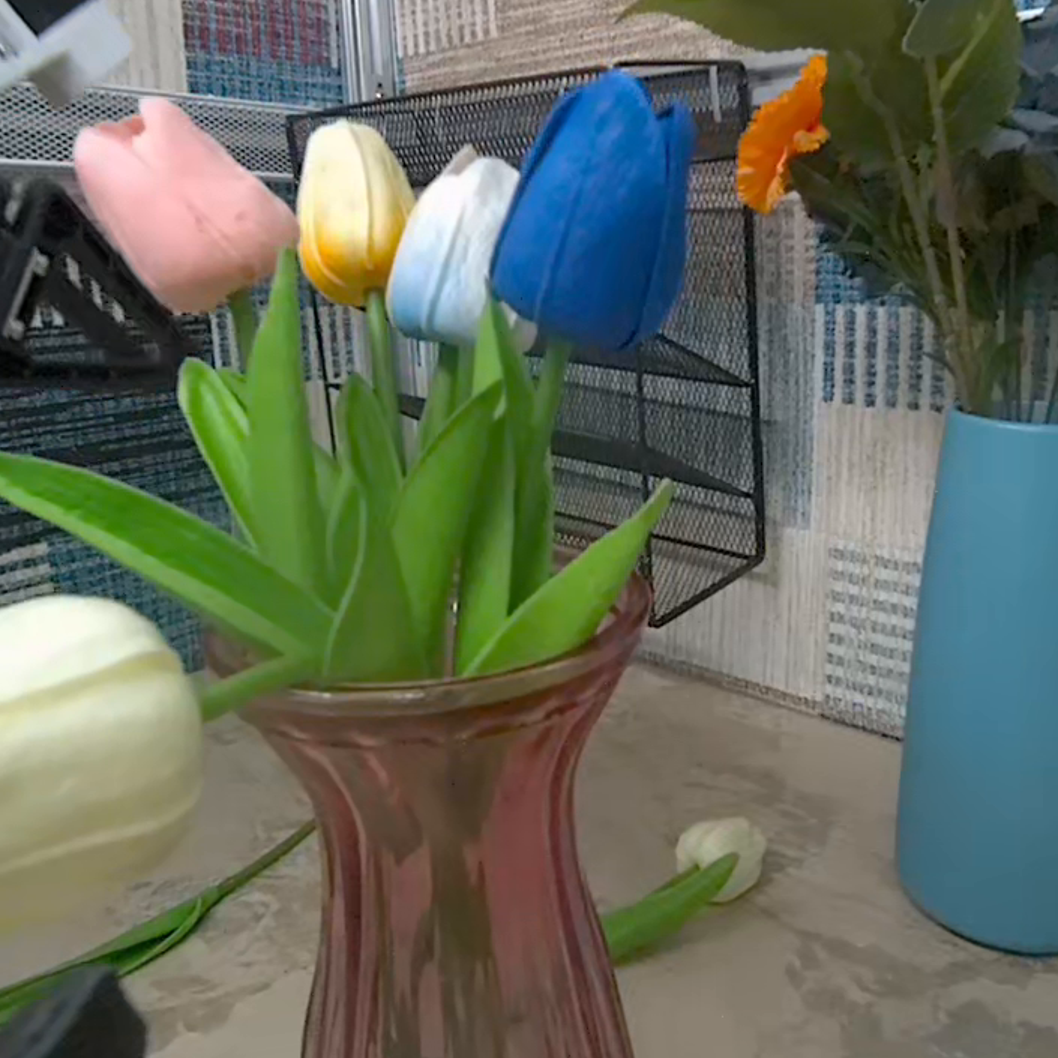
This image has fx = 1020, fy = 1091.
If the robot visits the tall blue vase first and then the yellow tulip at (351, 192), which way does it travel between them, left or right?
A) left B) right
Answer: A
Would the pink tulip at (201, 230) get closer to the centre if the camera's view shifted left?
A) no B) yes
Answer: B
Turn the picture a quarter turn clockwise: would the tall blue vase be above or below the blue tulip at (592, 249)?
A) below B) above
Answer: A
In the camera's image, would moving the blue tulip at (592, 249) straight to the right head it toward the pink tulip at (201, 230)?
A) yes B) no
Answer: B
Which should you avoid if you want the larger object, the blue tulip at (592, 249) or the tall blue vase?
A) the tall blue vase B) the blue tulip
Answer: B
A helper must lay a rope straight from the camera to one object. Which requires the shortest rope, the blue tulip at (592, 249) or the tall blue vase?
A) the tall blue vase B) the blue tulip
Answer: B
